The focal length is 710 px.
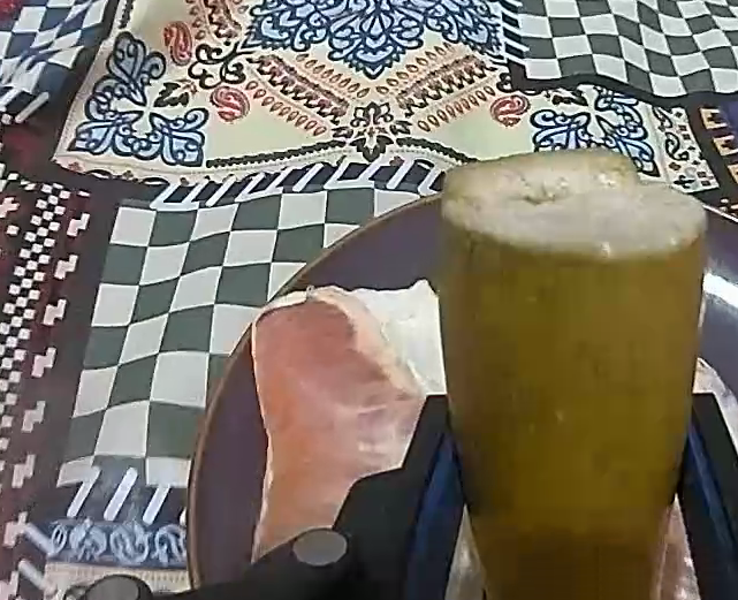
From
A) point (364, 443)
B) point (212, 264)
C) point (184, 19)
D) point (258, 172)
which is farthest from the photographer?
point (184, 19)

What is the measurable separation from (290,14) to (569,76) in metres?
0.115

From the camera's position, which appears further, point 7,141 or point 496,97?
point 496,97

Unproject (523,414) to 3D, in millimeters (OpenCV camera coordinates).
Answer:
(19, 15, 89)

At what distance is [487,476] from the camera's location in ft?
0.328

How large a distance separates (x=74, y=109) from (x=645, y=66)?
227 mm

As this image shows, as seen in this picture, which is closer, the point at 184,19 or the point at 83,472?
the point at 83,472

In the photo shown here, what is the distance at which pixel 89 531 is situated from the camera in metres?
0.159

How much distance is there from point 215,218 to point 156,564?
107 mm

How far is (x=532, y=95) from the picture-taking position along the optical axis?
256mm

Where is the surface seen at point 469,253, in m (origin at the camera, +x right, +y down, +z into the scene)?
(0.012, -0.006, 0.085)

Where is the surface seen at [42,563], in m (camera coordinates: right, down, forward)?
(-0.085, 0.064, 0.154)

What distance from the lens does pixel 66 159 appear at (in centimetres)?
22.4

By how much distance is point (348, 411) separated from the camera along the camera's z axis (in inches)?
6.23

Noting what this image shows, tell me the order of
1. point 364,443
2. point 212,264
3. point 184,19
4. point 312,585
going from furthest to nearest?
point 184,19 → point 212,264 → point 364,443 → point 312,585

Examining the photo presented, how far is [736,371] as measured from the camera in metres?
0.171

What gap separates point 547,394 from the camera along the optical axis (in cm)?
8.5

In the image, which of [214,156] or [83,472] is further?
[214,156]

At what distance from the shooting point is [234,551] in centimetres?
14.8

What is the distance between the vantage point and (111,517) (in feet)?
0.528

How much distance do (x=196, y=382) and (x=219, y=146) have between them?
9.4 cm

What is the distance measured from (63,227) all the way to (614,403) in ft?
0.606

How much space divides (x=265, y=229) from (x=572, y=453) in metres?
0.142
